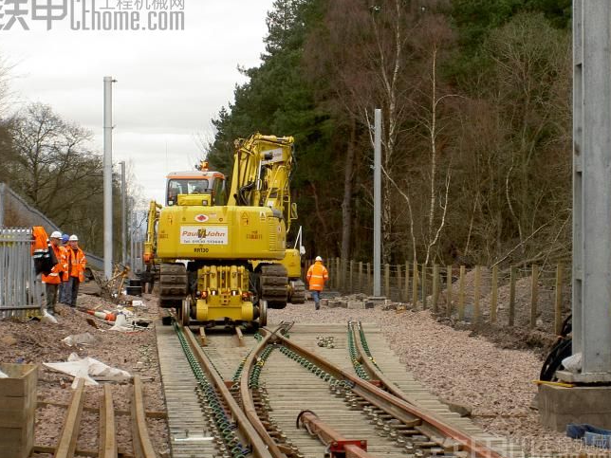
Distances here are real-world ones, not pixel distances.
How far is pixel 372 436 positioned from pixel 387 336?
1220 centimetres

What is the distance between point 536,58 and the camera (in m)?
42.1

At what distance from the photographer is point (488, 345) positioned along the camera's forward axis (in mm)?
21173

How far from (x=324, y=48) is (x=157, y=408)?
35.9m

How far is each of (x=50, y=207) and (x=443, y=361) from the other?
5236 centimetres

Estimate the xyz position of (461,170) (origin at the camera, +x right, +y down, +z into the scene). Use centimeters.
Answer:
(629, -237, 4418)

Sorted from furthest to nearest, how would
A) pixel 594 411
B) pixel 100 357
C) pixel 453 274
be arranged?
pixel 453 274, pixel 100 357, pixel 594 411

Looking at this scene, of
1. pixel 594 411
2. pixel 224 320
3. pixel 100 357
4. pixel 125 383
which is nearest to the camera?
pixel 594 411

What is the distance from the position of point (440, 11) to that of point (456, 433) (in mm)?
36605

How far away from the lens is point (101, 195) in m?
71.2

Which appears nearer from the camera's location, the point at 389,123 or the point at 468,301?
the point at 468,301

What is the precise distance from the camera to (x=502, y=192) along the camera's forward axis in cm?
4354

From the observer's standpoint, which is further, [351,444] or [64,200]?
[64,200]

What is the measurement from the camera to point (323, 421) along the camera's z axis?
38.0ft

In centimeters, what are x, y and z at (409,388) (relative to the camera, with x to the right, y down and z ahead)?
(139, 213, 1467)

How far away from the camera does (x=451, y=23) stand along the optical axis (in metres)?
45.3

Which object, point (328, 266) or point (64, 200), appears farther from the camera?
point (64, 200)

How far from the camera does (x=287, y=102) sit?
54.7m

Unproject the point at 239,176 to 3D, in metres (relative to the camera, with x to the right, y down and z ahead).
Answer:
(-1.87, -1.48, 31.11)

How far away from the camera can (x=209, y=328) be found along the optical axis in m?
23.8

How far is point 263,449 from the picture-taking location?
9.34 meters

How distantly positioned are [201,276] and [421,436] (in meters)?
13.2

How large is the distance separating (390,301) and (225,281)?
13.9 metres
